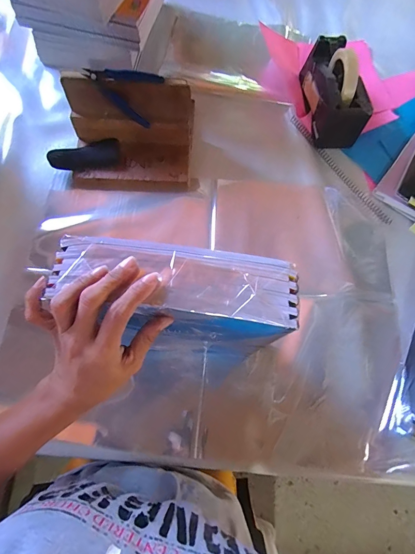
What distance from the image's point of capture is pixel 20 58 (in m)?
0.69

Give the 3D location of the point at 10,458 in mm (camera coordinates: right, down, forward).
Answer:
(-173, 159, 291)

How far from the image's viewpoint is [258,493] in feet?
3.56

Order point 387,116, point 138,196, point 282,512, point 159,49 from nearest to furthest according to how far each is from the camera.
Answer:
point 138,196
point 387,116
point 159,49
point 282,512

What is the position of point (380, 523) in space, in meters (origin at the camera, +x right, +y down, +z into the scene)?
(0.573, 0.816, 1.099)

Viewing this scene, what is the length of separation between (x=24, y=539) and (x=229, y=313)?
200mm

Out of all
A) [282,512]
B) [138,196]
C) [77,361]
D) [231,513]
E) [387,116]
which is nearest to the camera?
[77,361]

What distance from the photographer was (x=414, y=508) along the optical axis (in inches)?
43.57

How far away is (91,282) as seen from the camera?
265 millimetres

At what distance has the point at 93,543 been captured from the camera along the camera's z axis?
0.22 meters

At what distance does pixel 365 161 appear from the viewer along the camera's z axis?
64.0cm

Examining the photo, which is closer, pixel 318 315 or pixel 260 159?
pixel 318 315

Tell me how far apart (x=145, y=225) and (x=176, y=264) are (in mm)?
308

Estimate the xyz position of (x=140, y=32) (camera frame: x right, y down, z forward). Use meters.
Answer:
(-0.126, -0.455, 0.618)

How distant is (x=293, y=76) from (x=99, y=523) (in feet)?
2.59

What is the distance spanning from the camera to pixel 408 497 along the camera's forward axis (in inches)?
44.37

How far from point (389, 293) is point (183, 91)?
18.44 inches

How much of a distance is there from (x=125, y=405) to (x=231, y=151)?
52.0cm

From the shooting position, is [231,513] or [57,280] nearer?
[57,280]

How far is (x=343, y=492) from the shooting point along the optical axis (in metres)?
1.16

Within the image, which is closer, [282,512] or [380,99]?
[380,99]

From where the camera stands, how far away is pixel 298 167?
0.64 metres

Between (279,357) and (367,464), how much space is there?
184 mm
